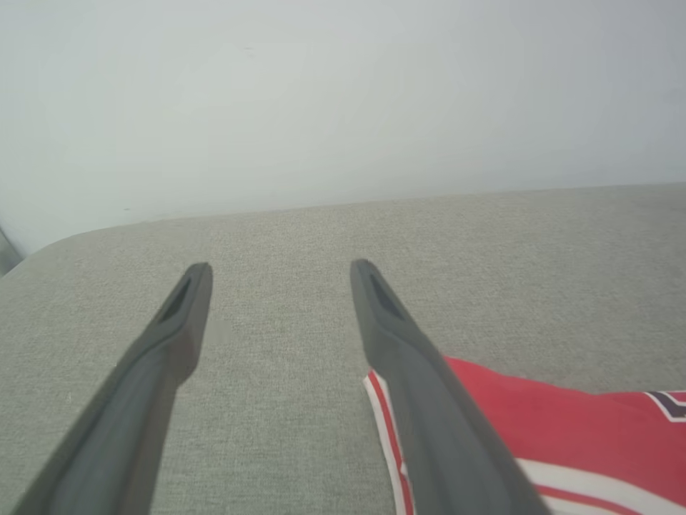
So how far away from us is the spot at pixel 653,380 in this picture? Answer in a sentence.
The z-distance from the camera to the spot at pixel 653,380 is 0.219 meters.
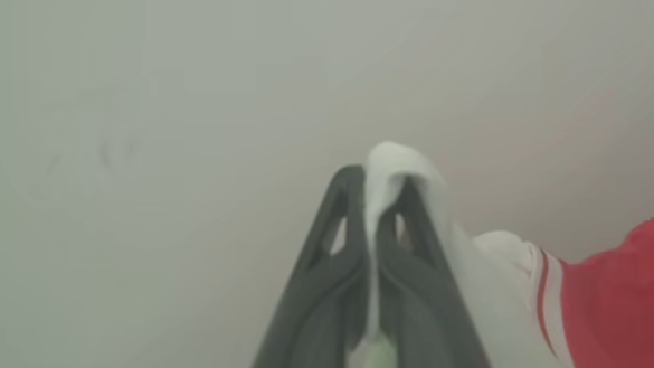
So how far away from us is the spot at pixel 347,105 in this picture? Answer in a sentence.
The z-distance from the camera to the spot at pixel 347,105 is 0.316 meters.
